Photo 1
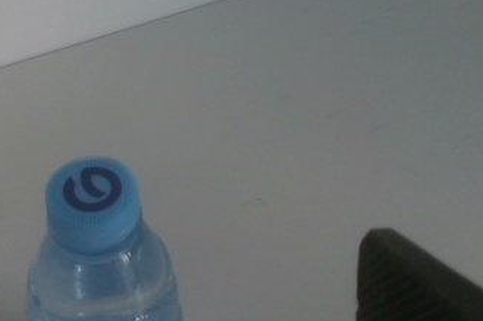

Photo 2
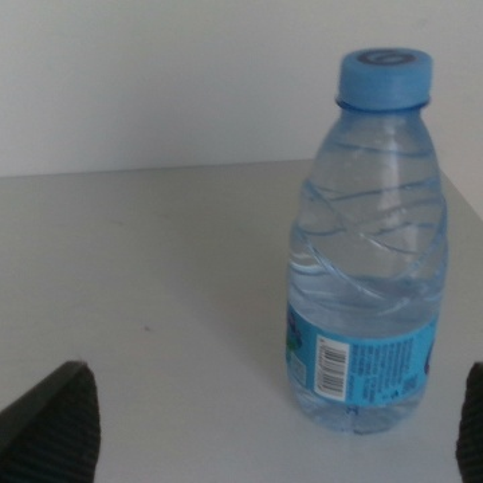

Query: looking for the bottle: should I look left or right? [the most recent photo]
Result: Right.
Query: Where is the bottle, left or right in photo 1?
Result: Left.
